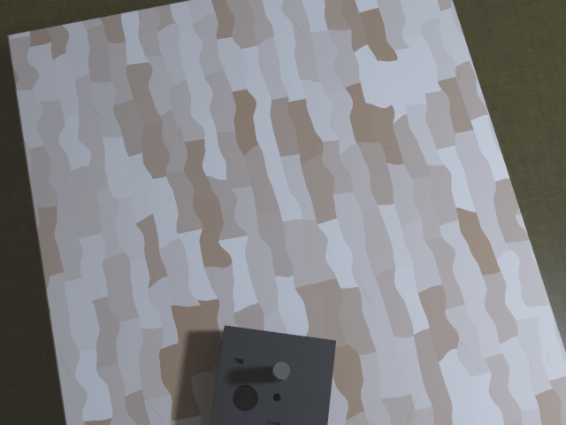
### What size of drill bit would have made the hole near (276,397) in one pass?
approx. 0.9 cm

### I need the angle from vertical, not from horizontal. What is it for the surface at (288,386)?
approx. 90°

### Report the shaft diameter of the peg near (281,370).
approx. 1.8 cm

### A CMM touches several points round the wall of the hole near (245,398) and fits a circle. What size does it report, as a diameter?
approx. 2.9 cm

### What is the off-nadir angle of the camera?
approx. 16°

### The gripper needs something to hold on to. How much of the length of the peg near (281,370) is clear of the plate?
approx. 5.2 cm

